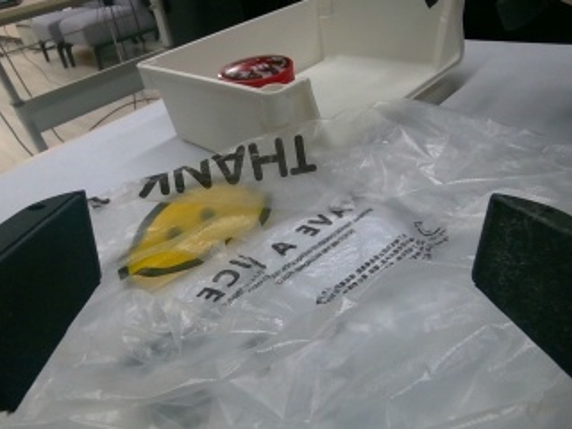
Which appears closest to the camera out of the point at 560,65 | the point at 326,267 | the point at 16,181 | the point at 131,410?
the point at 131,410

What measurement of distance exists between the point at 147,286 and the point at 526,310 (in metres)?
0.198

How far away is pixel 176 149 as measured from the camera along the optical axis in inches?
15.21

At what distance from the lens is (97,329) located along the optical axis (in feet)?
0.669

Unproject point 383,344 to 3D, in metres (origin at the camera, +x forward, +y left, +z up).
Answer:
(0.184, -0.045, -0.060)

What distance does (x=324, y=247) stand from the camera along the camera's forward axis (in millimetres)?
246

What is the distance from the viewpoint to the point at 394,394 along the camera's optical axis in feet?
0.543

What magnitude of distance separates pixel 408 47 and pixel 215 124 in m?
0.273

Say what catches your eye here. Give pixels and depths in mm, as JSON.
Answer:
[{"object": "bag", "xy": [310, 269], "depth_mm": 232}]

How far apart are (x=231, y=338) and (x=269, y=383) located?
31 mm

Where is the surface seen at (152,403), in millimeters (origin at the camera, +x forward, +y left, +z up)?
(169, 60, -85)

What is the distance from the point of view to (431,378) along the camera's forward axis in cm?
16.8

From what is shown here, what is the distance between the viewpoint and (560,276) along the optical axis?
2.98 inches

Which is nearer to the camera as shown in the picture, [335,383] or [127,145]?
[335,383]

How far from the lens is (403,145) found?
0.270 metres

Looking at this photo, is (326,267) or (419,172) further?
(419,172)

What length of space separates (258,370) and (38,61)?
120.79 inches

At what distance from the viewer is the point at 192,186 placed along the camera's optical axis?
0.824 ft
